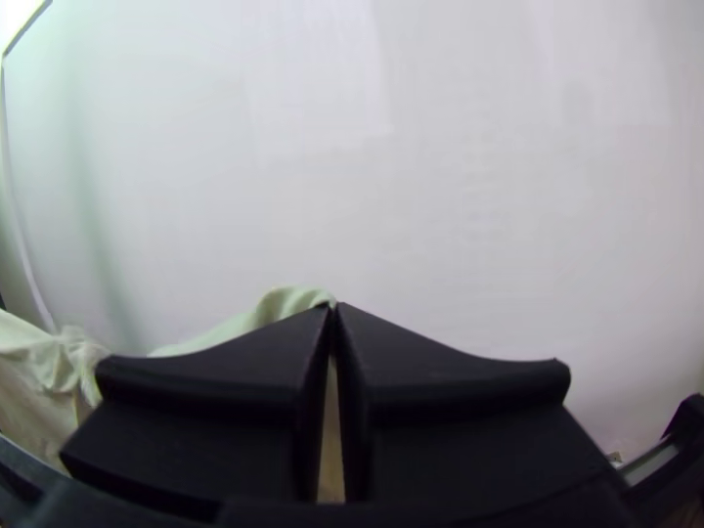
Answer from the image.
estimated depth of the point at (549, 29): 31 centimetres
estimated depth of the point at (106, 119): 49 centimetres
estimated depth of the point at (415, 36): 36 centimetres
